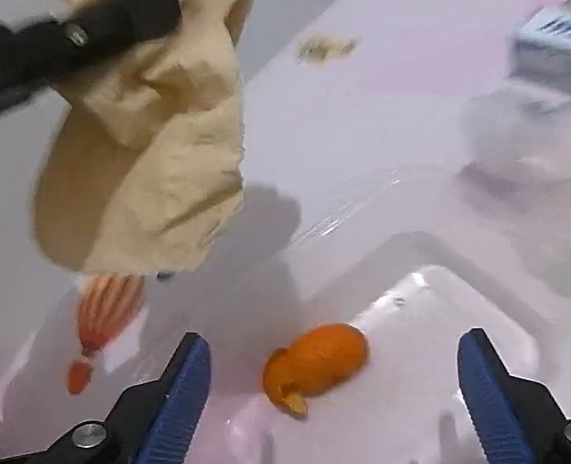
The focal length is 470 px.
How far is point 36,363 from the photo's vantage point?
0.952ft

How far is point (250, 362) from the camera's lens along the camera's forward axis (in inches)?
8.67

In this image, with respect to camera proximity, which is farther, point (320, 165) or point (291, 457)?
point (320, 165)

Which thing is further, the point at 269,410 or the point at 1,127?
the point at 1,127

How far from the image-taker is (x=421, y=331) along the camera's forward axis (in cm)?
19.3

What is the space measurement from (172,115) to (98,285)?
213mm

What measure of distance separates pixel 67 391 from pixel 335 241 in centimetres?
19.0

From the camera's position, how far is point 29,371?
288mm

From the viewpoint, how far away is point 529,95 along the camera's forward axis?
258 mm

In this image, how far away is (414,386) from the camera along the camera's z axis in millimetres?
179

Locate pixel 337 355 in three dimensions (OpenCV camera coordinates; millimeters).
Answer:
(21, 52, 191)

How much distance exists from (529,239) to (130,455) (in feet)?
0.625

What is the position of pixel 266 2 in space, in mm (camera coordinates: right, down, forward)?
(-24, -231, 435)

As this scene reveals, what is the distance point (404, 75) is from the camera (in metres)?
0.321

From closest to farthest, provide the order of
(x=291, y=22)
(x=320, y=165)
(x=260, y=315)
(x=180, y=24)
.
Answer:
(x=180, y=24) < (x=260, y=315) < (x=320, y=165) < (x=291, y=22)

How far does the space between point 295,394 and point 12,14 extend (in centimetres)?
32.7

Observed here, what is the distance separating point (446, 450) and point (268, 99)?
29.9 centimetres

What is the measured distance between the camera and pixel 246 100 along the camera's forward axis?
389 millimetres

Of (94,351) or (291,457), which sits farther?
(94,351)

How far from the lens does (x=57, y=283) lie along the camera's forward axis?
351 mm

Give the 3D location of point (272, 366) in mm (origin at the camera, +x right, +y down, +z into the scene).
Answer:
(-6, 59, 201)

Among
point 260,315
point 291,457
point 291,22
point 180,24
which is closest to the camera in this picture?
point 180,24

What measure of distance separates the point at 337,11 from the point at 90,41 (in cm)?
37.4
